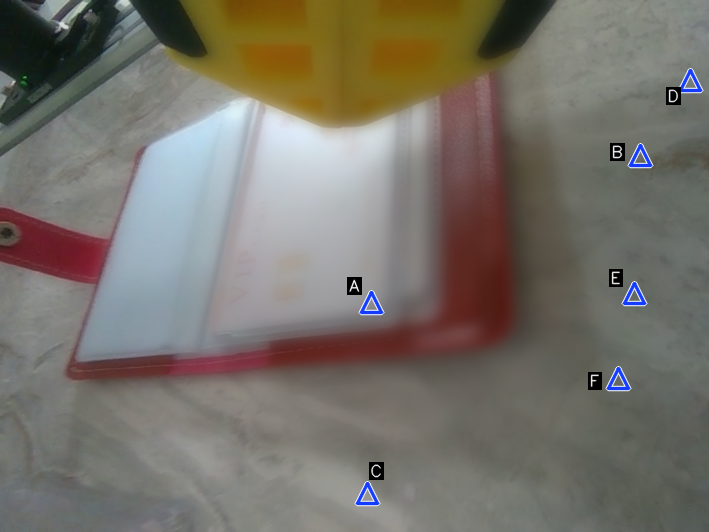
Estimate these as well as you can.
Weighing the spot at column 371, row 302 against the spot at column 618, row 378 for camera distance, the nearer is the spot at column 618, row 378.
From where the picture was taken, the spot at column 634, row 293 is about 72 mm away.
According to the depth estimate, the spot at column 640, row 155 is 80 mm from the camera.
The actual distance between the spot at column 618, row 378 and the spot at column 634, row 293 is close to 15 mm.
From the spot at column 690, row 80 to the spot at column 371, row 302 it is 73 mm.
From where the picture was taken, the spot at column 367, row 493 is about 84 mm away.
